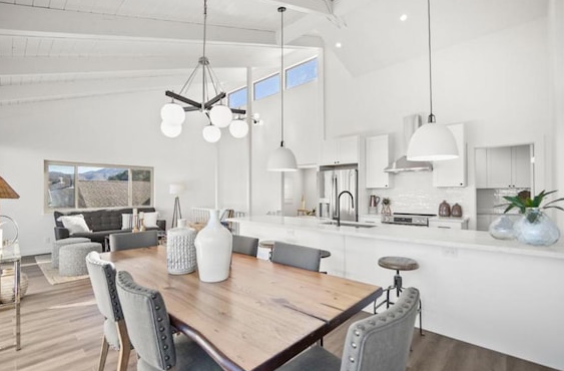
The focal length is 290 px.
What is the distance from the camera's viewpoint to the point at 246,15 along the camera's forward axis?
4078mm

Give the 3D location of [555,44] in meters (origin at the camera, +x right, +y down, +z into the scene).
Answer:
(2.78, -1.43, 2.92)

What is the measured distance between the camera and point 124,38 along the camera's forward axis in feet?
11.6

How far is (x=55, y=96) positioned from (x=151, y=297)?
20.4 feet

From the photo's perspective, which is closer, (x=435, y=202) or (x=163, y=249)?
(x=163, y=249)

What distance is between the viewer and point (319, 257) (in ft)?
6.83

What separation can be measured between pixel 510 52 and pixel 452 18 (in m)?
0.94

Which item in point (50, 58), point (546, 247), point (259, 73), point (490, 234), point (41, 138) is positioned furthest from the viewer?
point (259, 73)

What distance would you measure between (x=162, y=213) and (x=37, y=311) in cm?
472

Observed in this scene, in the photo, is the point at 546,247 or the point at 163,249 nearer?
the point at 546,247

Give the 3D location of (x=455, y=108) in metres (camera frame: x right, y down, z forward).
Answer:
(2.74, -1.21, 4.58)

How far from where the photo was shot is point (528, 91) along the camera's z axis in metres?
3.91

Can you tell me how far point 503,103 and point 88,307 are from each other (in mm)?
6007

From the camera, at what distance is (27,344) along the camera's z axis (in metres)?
2.61

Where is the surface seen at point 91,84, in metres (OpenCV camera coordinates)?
(-3.65, -1.93, 5.85)

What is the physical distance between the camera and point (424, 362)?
7.08 feet

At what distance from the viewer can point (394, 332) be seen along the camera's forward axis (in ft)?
3.06

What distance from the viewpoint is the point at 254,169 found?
8.18 meters

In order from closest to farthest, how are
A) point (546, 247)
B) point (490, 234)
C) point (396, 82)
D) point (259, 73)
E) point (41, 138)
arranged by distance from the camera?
point (546, 247) < point (490, 234) < point (396, 82) < point (41, 138) < point (259, 73)

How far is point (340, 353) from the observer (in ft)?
7.52

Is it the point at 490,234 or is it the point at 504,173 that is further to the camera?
the point at 504,173

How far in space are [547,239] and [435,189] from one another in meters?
2.91

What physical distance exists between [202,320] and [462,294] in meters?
2.23
